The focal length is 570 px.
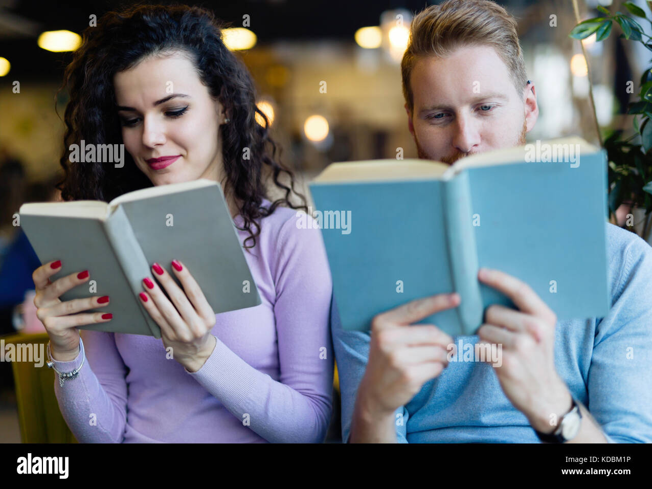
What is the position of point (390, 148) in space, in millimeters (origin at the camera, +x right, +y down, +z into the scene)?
(657, -969, 5725)

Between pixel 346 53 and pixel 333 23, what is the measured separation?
1.85 feet

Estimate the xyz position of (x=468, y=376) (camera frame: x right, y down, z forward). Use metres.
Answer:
(0.26, 0.24, 1.05)

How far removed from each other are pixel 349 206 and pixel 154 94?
2.11ft

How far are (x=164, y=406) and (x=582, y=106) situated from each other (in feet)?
6.85

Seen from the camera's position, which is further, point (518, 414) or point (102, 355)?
point (102, 355)

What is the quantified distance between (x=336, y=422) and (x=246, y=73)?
36.8 inches

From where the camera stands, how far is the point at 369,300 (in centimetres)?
80

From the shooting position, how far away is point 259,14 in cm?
453

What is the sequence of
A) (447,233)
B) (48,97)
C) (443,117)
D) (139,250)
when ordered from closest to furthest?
1. (447,233)
2. (139,250)
3. (443,117)
4. (48,97)

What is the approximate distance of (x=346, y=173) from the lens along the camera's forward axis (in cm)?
76

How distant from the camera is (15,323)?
1.96 m

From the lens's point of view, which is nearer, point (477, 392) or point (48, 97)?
point (477, 392)

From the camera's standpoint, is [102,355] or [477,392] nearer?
[477,392]

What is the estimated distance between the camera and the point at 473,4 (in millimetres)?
1140

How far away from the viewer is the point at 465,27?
1.08 meters

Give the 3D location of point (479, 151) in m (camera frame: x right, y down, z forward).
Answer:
(0.29, -0.17, 1.06)

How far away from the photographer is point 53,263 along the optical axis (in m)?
0.98

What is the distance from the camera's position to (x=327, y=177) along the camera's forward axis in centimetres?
76

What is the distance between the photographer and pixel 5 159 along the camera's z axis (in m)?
4.96

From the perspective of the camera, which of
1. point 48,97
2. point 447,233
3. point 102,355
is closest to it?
point 447,233

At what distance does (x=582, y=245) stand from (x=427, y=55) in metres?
0.52
